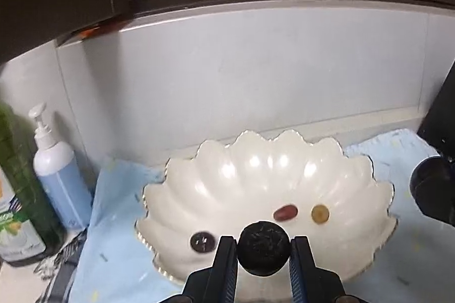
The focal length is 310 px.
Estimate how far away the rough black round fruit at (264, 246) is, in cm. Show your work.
Real span ≈ 2.3 cm
Edges: (257, 276), (270, 222)
Span in pixels = √((270 − 257)² + (276 − 222)²) = 56 px
Distance from the camera = focal length × real span / span in pixels = 310 × 2.3 / 56 = 12.7 cm
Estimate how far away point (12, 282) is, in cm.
30.1
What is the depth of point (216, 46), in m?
0.386
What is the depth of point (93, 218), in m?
0.382
